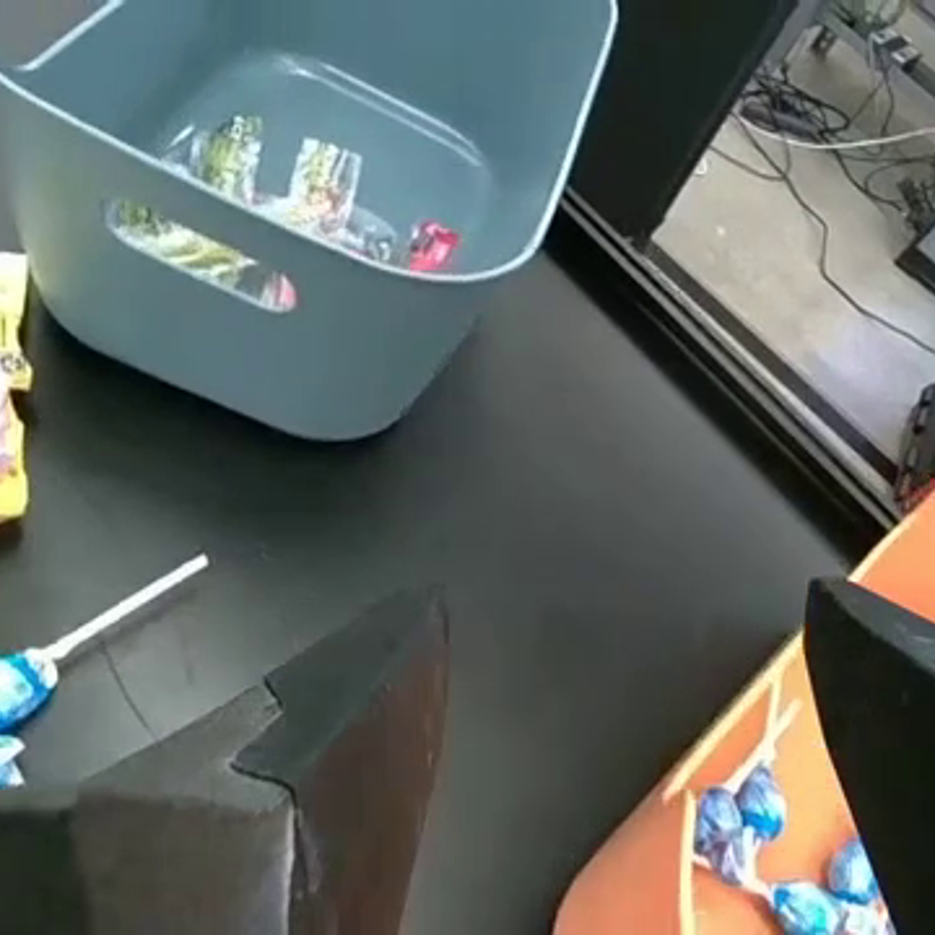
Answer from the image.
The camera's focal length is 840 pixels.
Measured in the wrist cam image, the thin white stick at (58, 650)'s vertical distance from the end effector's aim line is 9 cm down.
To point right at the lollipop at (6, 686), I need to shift 16 cm to the left and 8 cm down.
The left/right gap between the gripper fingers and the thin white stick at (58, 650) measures 16 cm to the left.
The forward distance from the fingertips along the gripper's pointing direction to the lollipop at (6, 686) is 10 cm.
